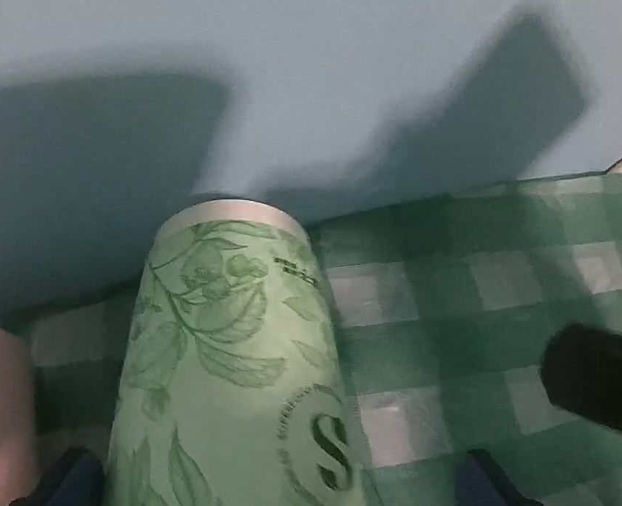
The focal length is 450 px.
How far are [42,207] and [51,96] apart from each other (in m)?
0.050

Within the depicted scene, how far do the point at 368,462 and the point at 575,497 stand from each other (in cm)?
9.8

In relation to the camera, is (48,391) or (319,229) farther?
(319,229)

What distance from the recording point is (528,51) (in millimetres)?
148

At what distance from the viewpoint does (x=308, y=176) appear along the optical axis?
0.180m

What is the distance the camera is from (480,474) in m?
0.093

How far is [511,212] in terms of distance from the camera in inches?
8.61

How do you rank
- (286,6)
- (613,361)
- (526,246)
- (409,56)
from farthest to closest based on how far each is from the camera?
(526,246), (409,56), (286,6), (613,361)

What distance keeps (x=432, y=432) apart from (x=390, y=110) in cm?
12.3

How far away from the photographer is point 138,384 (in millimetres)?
104

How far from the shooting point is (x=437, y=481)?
0.500ft

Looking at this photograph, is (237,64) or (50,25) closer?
(50,25)

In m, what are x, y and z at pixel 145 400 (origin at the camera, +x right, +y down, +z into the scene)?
(-0.040, 0.035, 0.099)

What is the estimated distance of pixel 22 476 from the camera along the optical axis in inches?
4.54

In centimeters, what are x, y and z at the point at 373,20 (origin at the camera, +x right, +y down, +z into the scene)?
(2.0, -7.1, 12.3)

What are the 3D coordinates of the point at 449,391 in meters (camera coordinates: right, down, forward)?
(0.057, 0.055, 0.171)

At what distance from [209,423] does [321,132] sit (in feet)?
0.359

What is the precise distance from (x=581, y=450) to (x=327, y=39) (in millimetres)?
191

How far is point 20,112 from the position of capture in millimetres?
107

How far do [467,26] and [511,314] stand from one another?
0.125m

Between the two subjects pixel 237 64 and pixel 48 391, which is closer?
pixel 237 64

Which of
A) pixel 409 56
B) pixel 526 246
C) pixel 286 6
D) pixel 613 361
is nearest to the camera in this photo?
pixel 613 361

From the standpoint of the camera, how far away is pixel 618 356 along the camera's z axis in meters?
0.063
